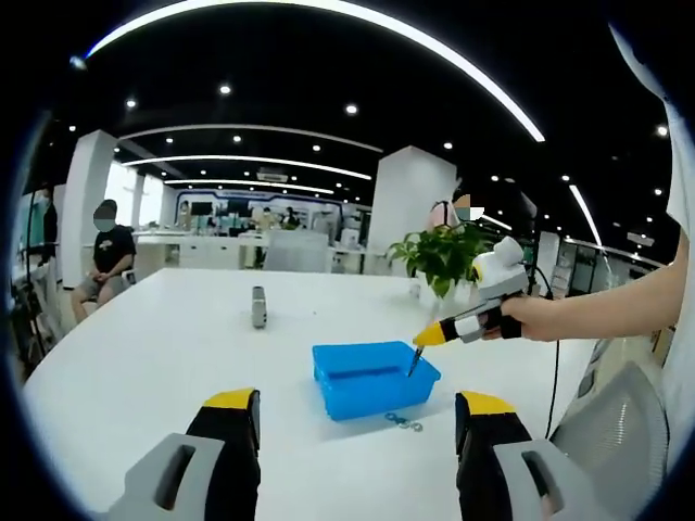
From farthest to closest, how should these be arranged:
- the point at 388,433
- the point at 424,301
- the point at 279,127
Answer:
the point at 279,127
the point at 424,301
the point at 388,433

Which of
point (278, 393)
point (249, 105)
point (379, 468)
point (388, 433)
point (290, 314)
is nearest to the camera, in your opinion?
point (379, 468)

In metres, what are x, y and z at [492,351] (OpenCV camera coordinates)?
(0.350, 0.180, 0.506)

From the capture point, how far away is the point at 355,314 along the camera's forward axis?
0.672 m

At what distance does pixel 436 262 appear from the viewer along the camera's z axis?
0.749m

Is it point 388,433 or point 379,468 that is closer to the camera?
point 379,468

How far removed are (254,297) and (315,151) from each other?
15.539ft

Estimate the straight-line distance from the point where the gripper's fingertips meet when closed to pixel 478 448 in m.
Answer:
0.071

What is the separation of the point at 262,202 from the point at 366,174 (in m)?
2.572

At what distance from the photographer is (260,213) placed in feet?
15.730

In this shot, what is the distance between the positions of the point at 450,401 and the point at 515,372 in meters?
0.220

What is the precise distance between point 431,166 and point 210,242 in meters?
3.389

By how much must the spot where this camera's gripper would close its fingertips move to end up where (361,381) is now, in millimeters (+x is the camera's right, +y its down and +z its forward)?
(1, 104, 235)

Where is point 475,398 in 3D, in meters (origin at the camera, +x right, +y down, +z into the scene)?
(0.055, 0.055, 0.088)

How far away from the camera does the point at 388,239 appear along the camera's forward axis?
11.699 feet

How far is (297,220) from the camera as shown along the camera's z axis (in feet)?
16.507

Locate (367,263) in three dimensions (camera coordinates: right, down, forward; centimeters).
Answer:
(15.0, -31.4, 378.2)

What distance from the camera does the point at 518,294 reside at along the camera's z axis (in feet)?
0.834

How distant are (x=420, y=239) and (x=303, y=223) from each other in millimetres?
4686

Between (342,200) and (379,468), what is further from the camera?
(342,200)

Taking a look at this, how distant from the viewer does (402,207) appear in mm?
3280

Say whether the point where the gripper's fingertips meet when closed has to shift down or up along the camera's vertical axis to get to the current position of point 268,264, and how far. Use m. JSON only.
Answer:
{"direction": "up", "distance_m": 0.192}

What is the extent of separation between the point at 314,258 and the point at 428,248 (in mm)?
1160

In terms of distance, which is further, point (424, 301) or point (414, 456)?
point (424, 301)

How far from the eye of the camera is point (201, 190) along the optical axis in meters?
4.454

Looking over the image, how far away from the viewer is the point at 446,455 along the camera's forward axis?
0.204 m

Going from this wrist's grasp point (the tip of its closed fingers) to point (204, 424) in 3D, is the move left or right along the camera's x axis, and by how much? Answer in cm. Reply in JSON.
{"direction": "left", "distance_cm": 6.2}
